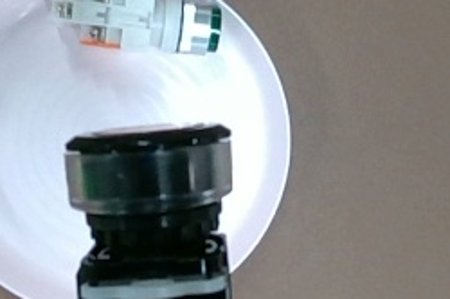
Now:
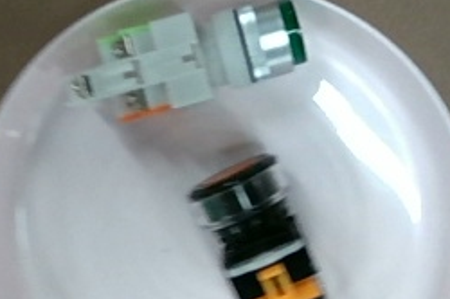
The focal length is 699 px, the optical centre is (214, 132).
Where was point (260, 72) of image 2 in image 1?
[183, 48]
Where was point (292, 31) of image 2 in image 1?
[214, 30]
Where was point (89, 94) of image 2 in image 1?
[67, 16]
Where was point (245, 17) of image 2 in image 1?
[188, 8]
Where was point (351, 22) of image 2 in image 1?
[252, 39]
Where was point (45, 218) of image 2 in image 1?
out of view
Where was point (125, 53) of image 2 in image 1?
out of view
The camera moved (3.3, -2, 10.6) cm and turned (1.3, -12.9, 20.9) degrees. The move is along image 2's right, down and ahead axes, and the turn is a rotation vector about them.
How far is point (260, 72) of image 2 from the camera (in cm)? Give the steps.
Match in image 1: (183, 48)
Lens distortion: small
Corrected for the turn = (183, 48) rotated by (-1.3, 12.9, -20.9) degrees = (313, 51)
Disparity in x = 313 − 260 = 53 px
Pixels from centre = 313 − 214 = 99 px
Depth = (focal length × move right − pixels from centre × move ahead) / disparity = (699 × 3.3 − 99 × 10.6) / 53 = (2306.7 − 1049.4) / 53 = 1257.3 / 53 = 23.7 cm
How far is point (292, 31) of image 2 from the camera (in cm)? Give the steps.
Match in image 1: (214, 30)
Lens distortion: small
Corrected for the turn = (214, 30) rotated by (-1.3, 12.9, -20.9) degrees = (336, 22)
Disparity in x = 336 − 292 = 44 px
Pixels from centre = 336 − 214 = 122 px
Depth = (focal length × move right − pixels from centre × move ahead) / disparity = (699 × 3.3 − 122 × 10.6) / 44 = (2306.7 − 1293.2) / 44 = 1013.5 / 44 = 23.0 cm
